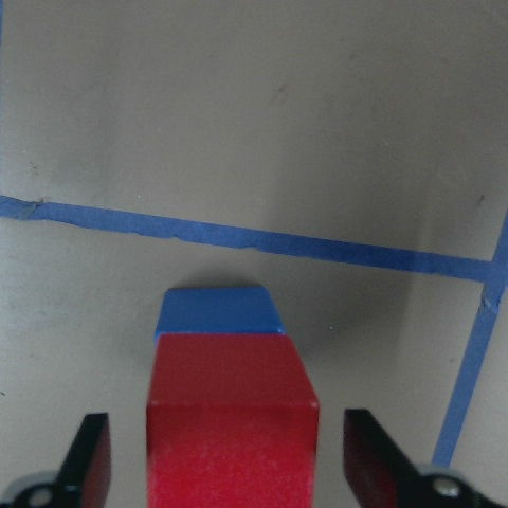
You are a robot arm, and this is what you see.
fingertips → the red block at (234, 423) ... 24 millimetres
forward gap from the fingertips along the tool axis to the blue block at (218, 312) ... 44 millimetres
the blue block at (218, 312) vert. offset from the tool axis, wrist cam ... Up by 31 millimetres
